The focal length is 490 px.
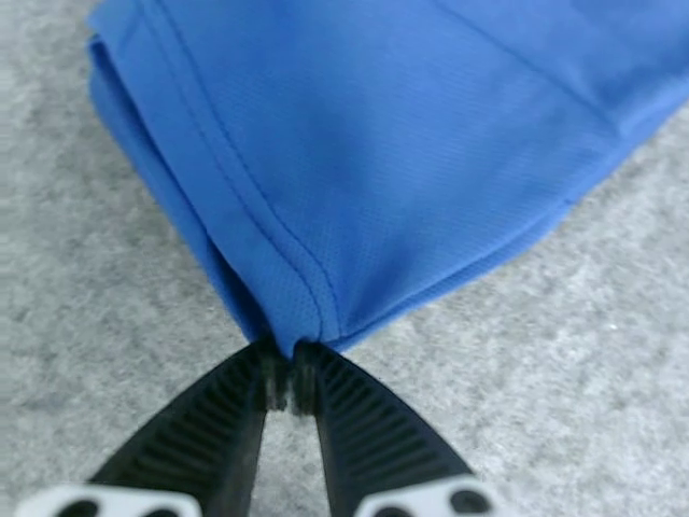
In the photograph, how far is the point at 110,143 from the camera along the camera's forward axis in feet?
0.503

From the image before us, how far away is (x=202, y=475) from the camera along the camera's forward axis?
0.270 ft

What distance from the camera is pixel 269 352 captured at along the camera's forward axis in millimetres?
120

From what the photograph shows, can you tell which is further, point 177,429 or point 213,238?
point 213,238

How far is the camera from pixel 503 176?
0.460 ft

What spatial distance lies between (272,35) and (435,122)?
2.03 inches

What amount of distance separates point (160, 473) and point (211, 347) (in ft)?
0.246

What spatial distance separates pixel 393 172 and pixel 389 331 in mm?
51

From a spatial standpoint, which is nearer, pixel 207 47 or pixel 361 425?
pixel 361 425

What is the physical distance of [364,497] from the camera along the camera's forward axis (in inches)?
3.09

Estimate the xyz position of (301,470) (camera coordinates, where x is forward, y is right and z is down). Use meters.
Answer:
(0.159, -0.012, 0.070)

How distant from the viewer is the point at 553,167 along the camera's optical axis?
0.141 meters

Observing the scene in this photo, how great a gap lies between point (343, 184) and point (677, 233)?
109mm

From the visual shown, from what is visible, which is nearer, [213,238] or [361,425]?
[361,425]

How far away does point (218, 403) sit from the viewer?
0.329ft

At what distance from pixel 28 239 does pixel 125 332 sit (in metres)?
0.042

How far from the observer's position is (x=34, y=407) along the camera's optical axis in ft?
0.506

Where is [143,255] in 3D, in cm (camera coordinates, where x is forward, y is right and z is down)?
(15.4, -6.1, 0.0)

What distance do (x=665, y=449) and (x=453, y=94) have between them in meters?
0.134

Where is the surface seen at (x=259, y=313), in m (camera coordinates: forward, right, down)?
(0.133, -0.021, 0.016)

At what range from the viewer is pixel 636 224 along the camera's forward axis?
0.157 m
